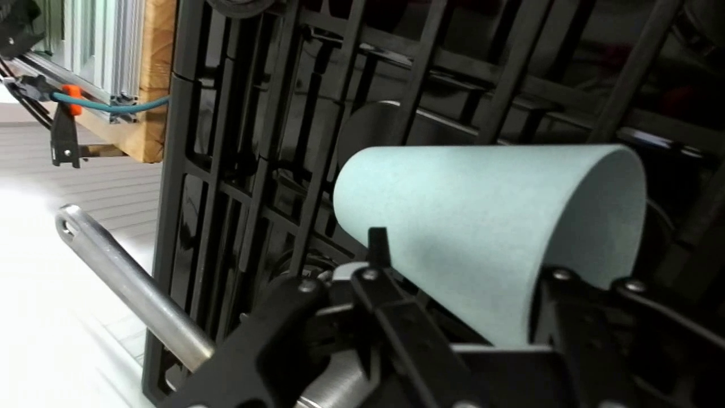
Prompt: Depth to the cup at (453,209), please. (Unit: m) Roughly is fine. Just the number.
Response: 0.16

Prompt: In terms of distance to the camera, which is greater: the surface at (425,210) or the surface at (53,35)?
Response: surface at (53,35)

Prompt: Check whether the surface at (673,28) lies at a greater depth than the surface at (535,260). True or false?
Response: true

Prompt: In this image, which is closer: the surface at (202,143) or the surface at (516,317)?
Response: surface at (516,317)

Prompt: I want to know how far the surface at (96,117) is from the camera. (Unit: m) Roughly is fine. Just the number.
Response: 0.57

